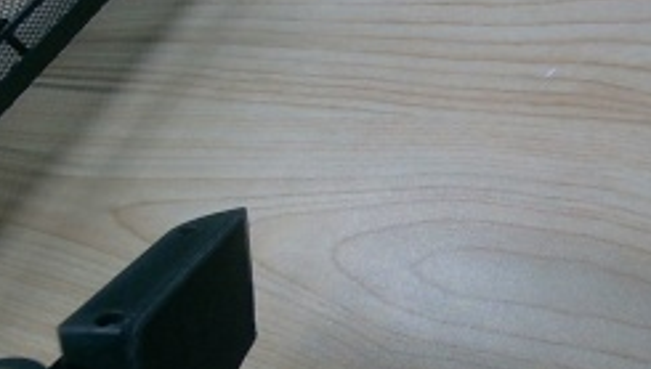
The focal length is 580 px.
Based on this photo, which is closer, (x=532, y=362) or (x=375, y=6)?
(x=532, y=362)

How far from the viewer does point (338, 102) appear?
0.570 ft

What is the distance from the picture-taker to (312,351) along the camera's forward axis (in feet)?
0.417

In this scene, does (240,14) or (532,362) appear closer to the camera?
(532,362)

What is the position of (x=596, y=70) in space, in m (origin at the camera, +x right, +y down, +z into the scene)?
(0.070, -0.030, 0.141)

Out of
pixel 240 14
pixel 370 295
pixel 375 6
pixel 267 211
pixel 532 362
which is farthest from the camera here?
pixel 240 14

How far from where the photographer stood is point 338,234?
0.144 meters

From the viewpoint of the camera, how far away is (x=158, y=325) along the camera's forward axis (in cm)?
7.0

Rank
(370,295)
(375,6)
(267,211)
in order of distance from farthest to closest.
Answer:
(375,6), (267,211), (370,295)

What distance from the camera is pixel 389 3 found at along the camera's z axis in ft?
0.636

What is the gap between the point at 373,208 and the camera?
0.474ft

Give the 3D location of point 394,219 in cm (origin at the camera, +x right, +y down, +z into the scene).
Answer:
(1.7, 0.8, 13.9)

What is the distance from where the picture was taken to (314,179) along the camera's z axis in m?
0.158

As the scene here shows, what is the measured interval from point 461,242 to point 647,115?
5.4cm

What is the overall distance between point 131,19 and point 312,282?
0.168m

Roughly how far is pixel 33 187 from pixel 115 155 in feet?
0.102

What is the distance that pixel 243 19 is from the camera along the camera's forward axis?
0.731 ft

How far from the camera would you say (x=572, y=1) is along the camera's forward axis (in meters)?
0.160

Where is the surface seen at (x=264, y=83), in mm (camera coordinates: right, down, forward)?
(-19, -32, 194)

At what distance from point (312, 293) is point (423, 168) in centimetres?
4.2

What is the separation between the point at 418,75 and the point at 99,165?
0.355ft

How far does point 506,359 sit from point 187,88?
0.479 ft

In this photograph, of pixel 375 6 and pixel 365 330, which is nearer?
pixel 365 330
